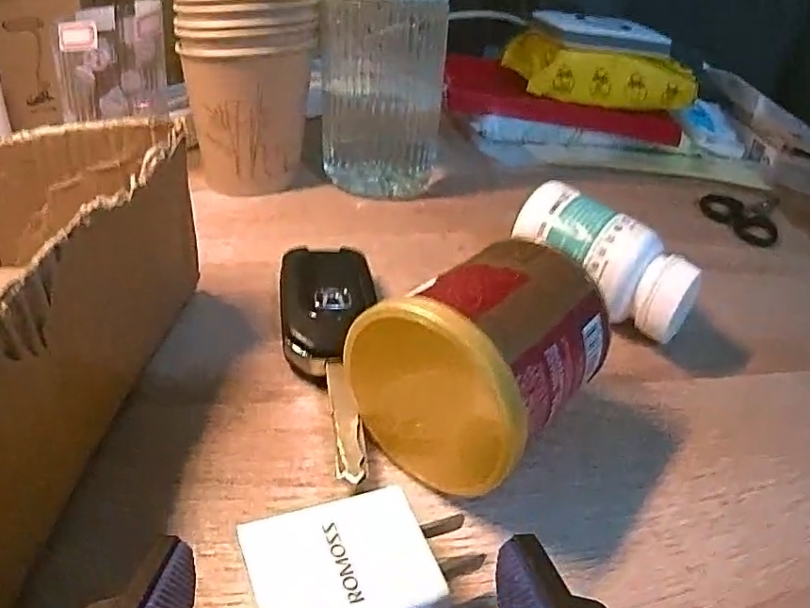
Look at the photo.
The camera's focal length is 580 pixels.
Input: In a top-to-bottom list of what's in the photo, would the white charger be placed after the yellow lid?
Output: yes
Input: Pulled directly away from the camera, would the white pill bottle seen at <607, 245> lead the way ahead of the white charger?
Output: yes
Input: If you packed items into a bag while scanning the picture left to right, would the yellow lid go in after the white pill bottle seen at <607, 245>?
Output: no
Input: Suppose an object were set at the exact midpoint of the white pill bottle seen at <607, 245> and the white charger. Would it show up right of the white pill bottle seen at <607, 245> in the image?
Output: no
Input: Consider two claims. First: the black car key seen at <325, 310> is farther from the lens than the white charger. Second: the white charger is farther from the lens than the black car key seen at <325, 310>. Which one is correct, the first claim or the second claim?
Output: the first claim
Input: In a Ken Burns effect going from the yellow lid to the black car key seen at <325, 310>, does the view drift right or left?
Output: left
